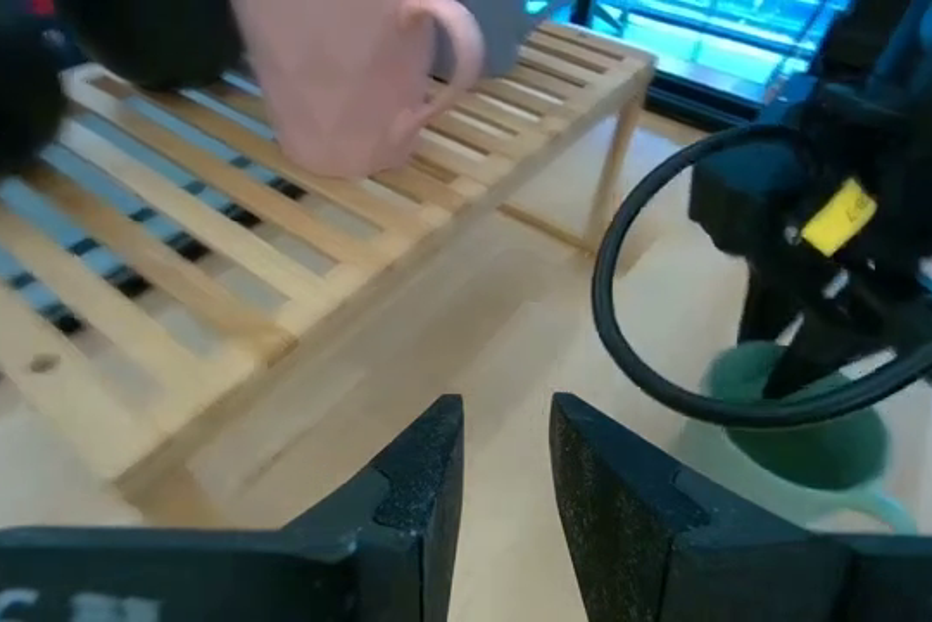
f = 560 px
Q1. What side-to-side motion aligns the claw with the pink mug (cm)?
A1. left: 5.5

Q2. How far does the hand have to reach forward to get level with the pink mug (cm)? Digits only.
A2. 14.8

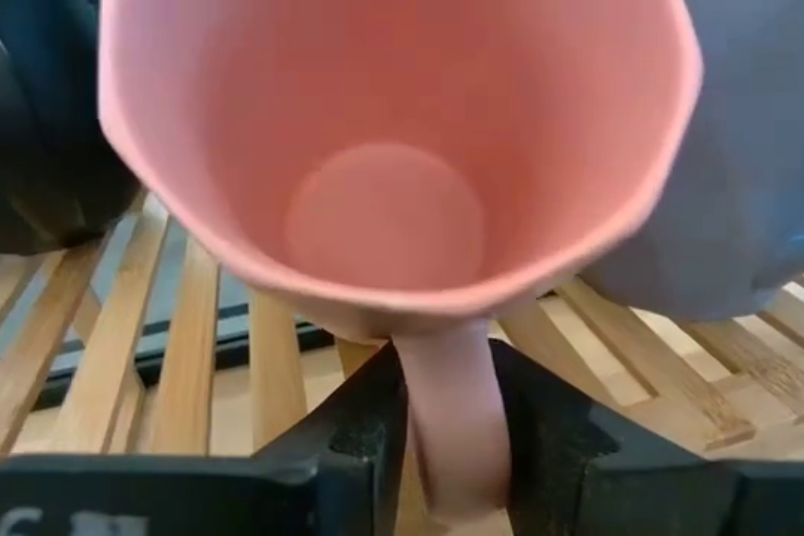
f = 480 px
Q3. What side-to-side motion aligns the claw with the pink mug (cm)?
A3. left: 0.8

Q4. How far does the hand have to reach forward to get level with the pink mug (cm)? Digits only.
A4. 3.7

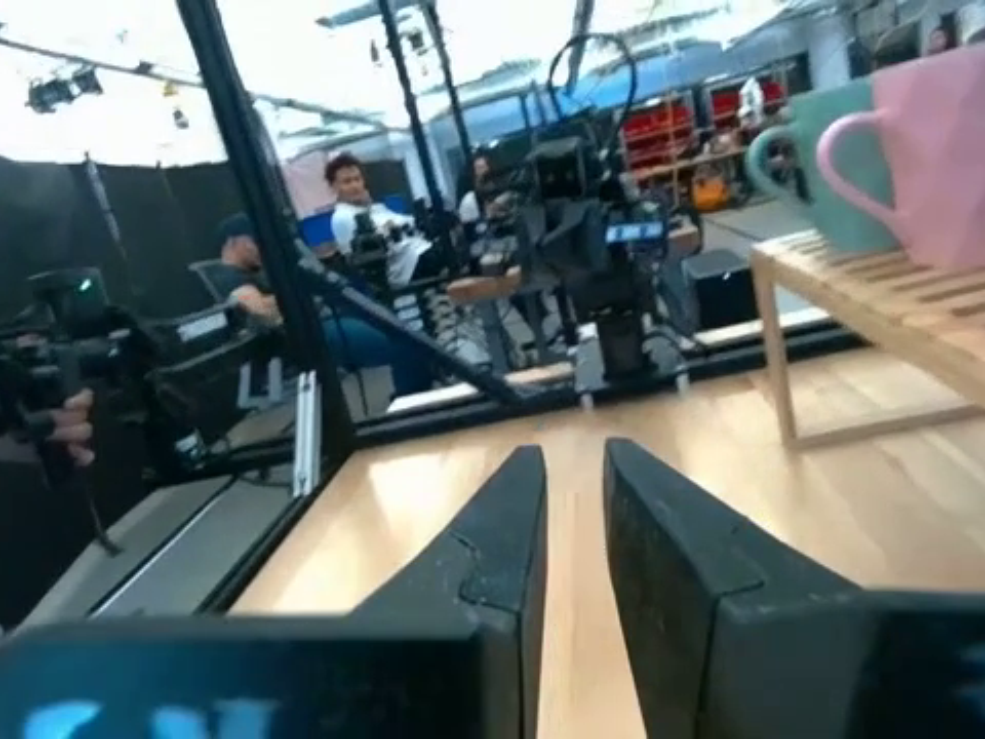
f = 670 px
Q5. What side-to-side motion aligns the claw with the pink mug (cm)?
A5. right: 18.5

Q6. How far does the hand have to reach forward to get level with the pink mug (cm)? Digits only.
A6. 19.8

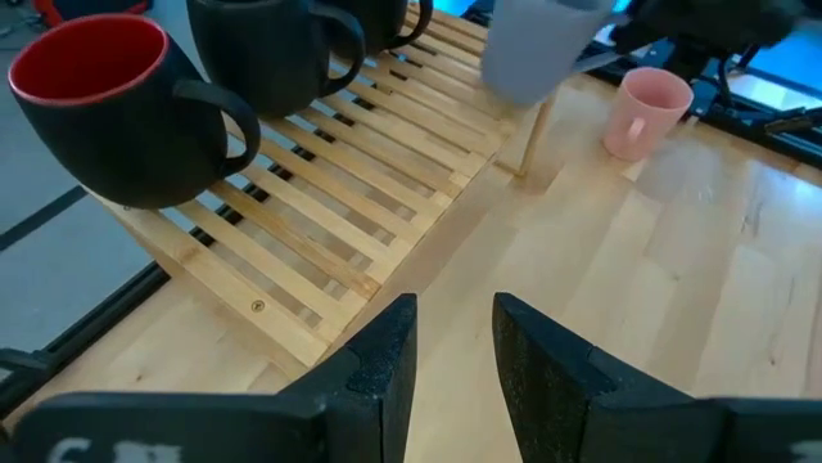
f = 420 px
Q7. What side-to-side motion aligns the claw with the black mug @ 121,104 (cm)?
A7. left: 17.3

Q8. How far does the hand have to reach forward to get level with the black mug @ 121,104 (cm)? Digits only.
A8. 14.2

